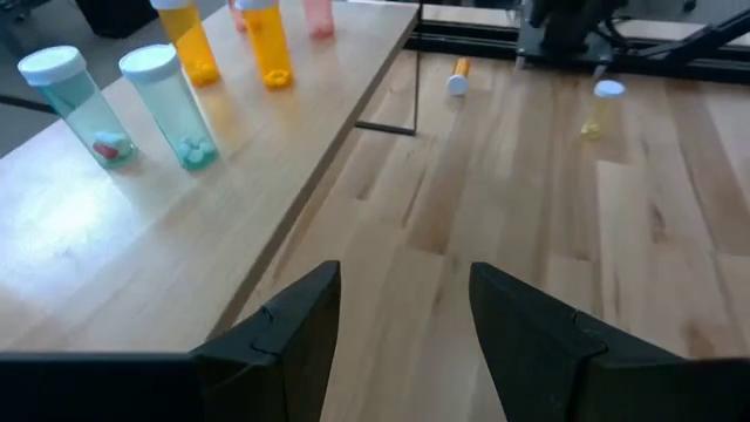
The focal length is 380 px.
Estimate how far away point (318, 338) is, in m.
0.077
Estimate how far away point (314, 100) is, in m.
0.258
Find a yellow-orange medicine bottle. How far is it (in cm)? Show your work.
Position in the image: (272, 29)
Edge pixels: (253, 46), (284, 35)
Apparent span = √((284 − 253)² + (46 − 35)²) = 33 px
True span ≈ 2.2 cm
Distance from the camera = focal length × true span ÷ apparent span = 380 × 2.2 ÷ 33 = 25.3 cm
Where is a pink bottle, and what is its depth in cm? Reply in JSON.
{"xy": [321, 21], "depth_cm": 31.7}
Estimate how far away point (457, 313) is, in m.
0.305
